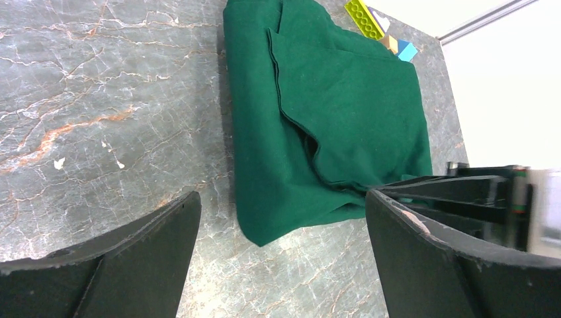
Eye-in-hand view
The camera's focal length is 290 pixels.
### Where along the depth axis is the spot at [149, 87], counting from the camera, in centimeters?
30.8 centimeters

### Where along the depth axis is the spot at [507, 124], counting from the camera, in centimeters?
76.2 centimeters

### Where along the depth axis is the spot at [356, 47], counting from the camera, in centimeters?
43.3 centimeters

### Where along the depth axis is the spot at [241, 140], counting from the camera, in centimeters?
30.2 centimeters

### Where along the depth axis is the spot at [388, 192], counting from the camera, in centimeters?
26.0 centimeters

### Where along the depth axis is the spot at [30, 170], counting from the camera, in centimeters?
23.6 centimeters

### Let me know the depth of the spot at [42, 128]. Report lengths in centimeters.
24.7 centimeters

